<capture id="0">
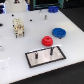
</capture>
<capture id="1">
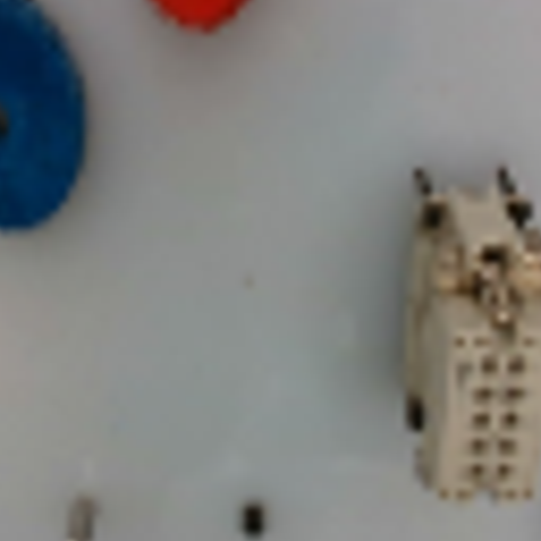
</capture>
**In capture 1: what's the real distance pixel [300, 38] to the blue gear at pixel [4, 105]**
12.0cm

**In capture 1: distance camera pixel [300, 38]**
23.5cm

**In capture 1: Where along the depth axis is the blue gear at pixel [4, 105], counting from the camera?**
23.5cm

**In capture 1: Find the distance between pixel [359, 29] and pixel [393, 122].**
3.8cm

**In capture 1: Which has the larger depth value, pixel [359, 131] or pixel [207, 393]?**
pixel [207, 393]

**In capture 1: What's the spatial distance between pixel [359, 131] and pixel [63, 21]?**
12.7cm

